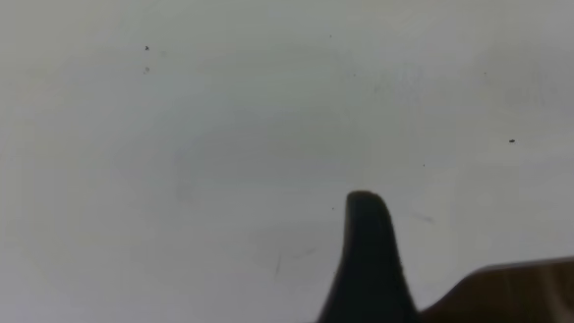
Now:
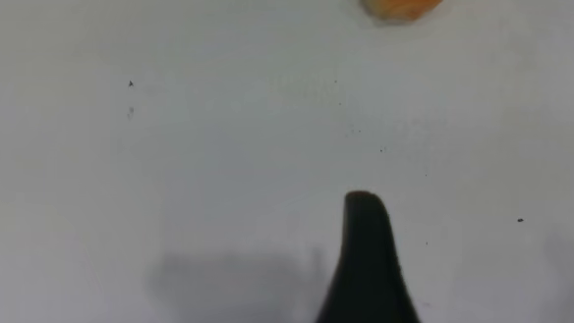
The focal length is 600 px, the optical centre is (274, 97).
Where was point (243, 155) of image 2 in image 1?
[248, 101]
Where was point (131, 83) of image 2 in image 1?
[146, 47]
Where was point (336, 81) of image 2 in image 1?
[330, 37]
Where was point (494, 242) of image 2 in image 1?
[488, 162]
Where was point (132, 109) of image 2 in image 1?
[147, 68]
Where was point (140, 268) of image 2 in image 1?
[154, 200]
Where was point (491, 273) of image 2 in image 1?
[488, 190]
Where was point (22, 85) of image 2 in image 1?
[49, 53]
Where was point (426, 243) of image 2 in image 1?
[422, 167]
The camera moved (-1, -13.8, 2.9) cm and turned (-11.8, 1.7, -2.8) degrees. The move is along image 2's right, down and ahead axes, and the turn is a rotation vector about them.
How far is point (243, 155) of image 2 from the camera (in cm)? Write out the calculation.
Match in image 1: (248, 101)
Lens distortion: small
Without the rotation = (248, 101) rotated by (11.8, -1.7, 2.8) degrees = (232, -26)
Shift in y = -26 - 155 = -181 px
Pixels from centre = -26 - 97 = -123 px
Depth = (focal length × move down - pixels from centre × move ahead) / shift = (600 × (-13.8) - (-123) × 2.9) / (-181) = (-8280 - (-356.7)) / (-181) = -7923.3 / (-181) = 43.8 cm
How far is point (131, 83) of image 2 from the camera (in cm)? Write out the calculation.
Match in image 1: (146, 47)
Lens distortion: small
Without the rotation = (146, 47) rotated by (11.8, -1.7, 2.8) degrees = (127, -89)
Shift in y = -89 - 83 = -172 px
Pixels from centre = -89 - 97 = -186 px
Depth = (focal length × move down - pixels from centre × move ahead) / shift = (600 × (-13.8) - (-186) × 2.9) / (-172) = (-8280 - (-539.4)) / (-172) = -7740.6 / (-172) = 45.0 cm
